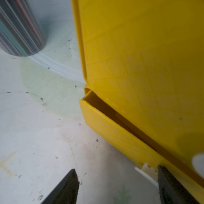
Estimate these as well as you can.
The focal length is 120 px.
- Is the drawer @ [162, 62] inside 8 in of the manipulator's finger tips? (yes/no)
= yes
